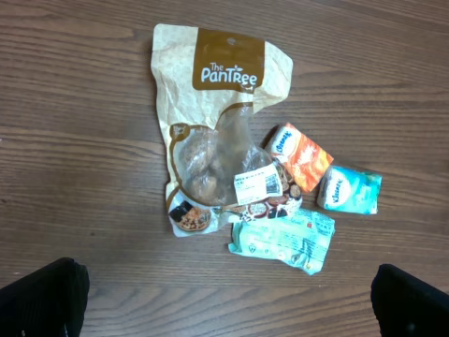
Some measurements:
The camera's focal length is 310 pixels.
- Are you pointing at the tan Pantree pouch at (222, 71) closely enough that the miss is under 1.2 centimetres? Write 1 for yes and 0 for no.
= 0
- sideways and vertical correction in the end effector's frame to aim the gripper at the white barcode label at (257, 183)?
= right by 3.2 centimetres, down by 7.7 centimetres
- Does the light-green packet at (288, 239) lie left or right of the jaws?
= right
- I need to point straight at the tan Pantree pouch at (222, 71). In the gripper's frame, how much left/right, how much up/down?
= left by 0.4 centimetres, up by 2.9 centimetres
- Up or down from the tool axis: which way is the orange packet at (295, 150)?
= down
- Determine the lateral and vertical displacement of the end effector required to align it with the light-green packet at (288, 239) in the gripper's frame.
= right by 7.1 centimetres, down by 15.1 centimetres
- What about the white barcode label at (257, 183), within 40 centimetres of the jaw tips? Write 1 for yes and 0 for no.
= 1
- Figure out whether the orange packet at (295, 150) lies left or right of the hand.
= right
